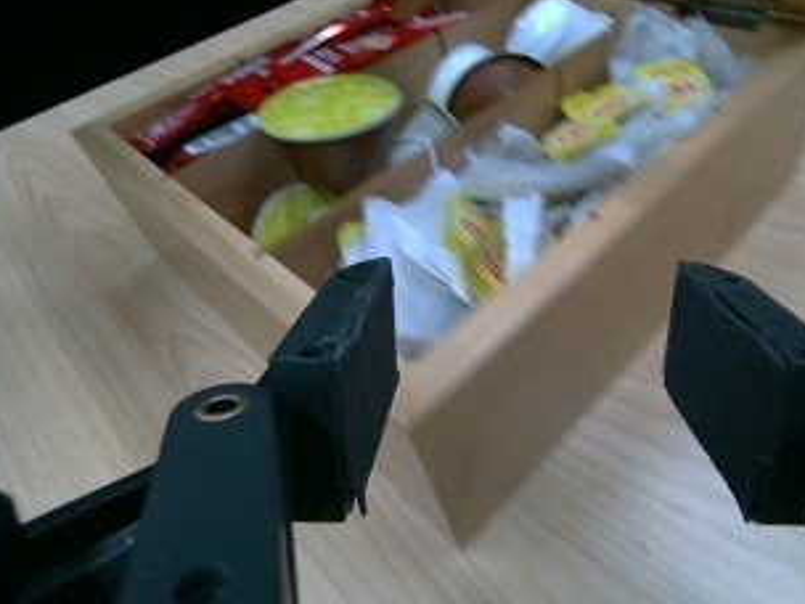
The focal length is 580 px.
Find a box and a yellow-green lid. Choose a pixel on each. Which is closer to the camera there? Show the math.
Box: pixel (501, 385), depth ≈ 14.6 cm
Yellow-green lid: pixel (332, 107), depth ≈ 21.1 cm
Compare the depths: 14.6 < 21.1
Closer: box
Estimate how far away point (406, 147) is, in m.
0.24
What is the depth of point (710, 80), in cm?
24.1
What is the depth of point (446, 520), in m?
0.16
